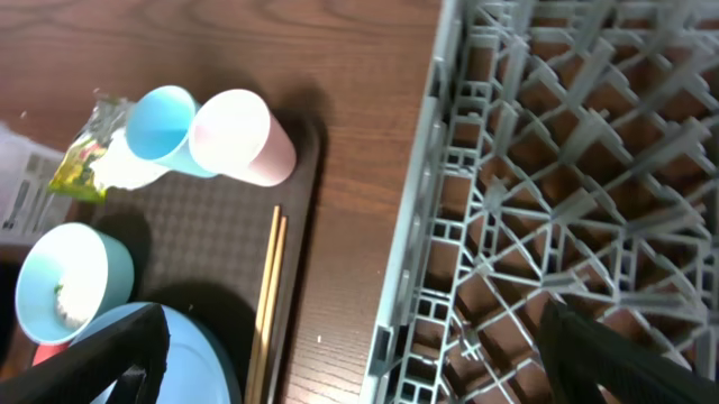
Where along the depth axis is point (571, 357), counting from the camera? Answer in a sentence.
The camera sees point (571, 357) at a depth of 8.5 centimeters.

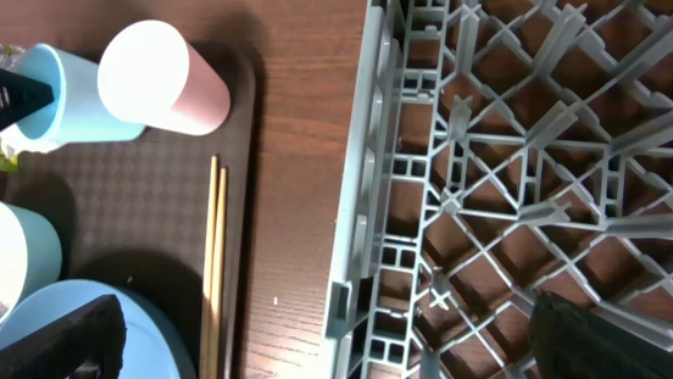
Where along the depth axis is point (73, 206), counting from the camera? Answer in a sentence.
The camera sees point (73, 206) at a depth of 38.3 centimeters.

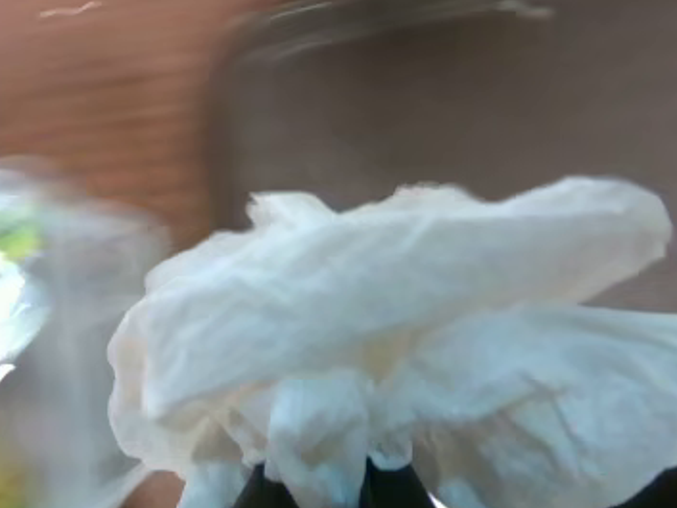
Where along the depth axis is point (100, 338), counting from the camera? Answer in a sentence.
The camera sees point (100, 338) at a depth of 29.3 centimeters.

